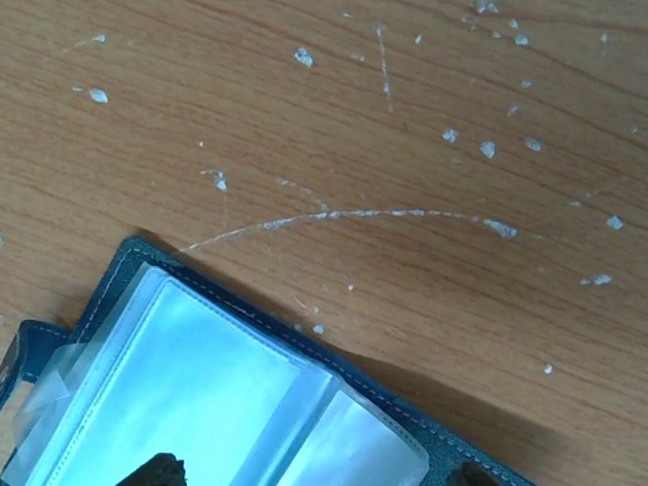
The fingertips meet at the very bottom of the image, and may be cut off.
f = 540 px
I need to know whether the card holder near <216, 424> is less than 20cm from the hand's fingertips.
yes

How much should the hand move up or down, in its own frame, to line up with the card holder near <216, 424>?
down: 4.1cm

